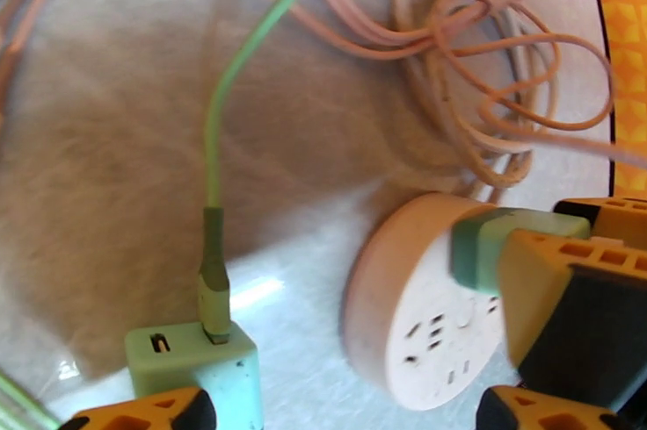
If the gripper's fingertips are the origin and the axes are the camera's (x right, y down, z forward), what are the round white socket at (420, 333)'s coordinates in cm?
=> [3.0, -0.3, 5.0]
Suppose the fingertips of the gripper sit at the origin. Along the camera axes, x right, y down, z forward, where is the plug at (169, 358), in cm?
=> [-4.8, -1.1, -0.3]
